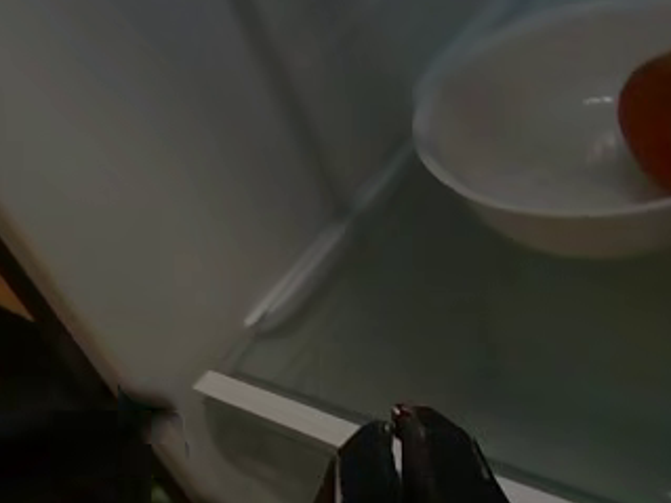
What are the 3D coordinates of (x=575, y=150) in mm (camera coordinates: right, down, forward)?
(105, -44, 377)

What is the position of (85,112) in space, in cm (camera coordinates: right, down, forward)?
(-9.0, -4.9, 30.7)

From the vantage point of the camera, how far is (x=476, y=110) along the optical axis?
0.391m

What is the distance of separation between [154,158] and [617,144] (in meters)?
0.194

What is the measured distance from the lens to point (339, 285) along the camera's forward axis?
415 mm

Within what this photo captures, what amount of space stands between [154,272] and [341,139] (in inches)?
4.67

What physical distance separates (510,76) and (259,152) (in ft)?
0.401

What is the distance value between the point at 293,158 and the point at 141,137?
83 mm

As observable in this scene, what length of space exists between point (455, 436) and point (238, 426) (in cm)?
27.4

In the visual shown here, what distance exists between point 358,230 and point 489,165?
75mm

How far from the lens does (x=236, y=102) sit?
360 mm

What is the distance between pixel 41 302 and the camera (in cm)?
31.8

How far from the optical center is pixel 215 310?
370mm

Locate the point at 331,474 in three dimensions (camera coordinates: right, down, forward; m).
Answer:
(0.000, 0.024, 0.090)

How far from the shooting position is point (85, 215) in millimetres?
316

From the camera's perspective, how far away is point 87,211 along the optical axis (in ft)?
1.037

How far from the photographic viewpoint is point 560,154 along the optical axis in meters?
0.379

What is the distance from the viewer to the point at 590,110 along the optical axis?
387 mm
